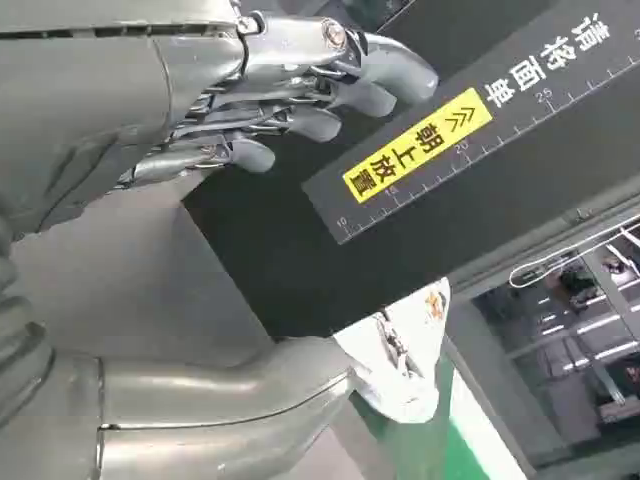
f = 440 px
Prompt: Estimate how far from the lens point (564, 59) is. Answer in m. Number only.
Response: 0.243

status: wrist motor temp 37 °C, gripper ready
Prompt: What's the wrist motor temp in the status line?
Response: The wrist motor temp is 37 °C.

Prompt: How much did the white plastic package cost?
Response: I can't tell the package's price from a photo.

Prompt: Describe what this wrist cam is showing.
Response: A metallic robot hand is next to a black surface with a printed ruler and a Chinese-text label, with a white plastic package below and a window or glass panel off to the right.

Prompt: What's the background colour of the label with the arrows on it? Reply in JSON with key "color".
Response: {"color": "yellow"}

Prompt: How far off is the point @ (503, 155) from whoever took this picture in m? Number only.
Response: 0.265

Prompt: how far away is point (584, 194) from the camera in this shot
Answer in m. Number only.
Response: 0.255

